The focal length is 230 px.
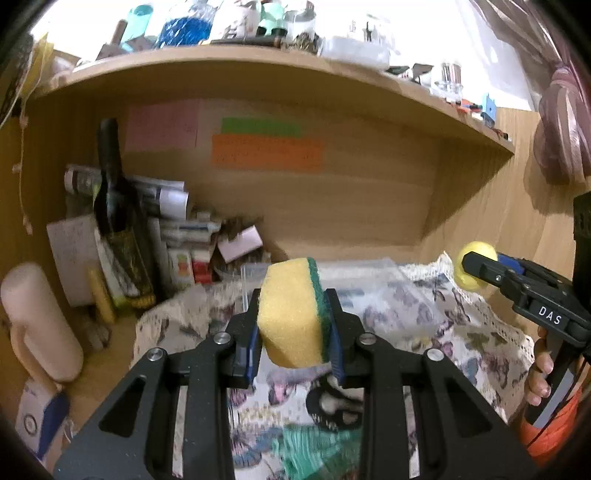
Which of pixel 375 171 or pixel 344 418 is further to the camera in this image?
pixel 375 171

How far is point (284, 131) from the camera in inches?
14.85

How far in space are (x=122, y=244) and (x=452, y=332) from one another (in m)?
0.517

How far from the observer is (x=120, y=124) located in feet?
0.939

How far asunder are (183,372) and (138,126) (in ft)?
1.395

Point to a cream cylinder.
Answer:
[41,321]

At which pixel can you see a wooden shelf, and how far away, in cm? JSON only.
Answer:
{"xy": [258, 74], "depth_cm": 18.9}

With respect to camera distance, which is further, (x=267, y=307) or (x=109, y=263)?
(x=109, y=263)

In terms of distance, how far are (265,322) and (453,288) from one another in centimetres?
50.0

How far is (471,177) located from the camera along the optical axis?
374 mm

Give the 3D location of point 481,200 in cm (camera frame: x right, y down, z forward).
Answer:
(39.2, -8.0, 35.3)

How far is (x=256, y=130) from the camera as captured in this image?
1.199 ft

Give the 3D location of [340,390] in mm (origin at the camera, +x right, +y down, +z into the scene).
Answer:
(45, 154, 189)

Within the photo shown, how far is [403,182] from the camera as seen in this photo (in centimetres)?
47.4

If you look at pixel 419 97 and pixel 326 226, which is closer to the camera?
pixel 419 97

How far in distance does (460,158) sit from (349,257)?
366mm

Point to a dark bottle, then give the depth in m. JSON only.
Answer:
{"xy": [114, 221], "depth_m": 0.199}

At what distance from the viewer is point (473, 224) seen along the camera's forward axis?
37.8 cm

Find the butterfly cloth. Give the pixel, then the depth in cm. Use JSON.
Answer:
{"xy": [461, 332], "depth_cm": 30.6}

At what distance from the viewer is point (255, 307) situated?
0.337 feet

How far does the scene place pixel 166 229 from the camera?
0.938 feet

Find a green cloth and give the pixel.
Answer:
(314, 450)
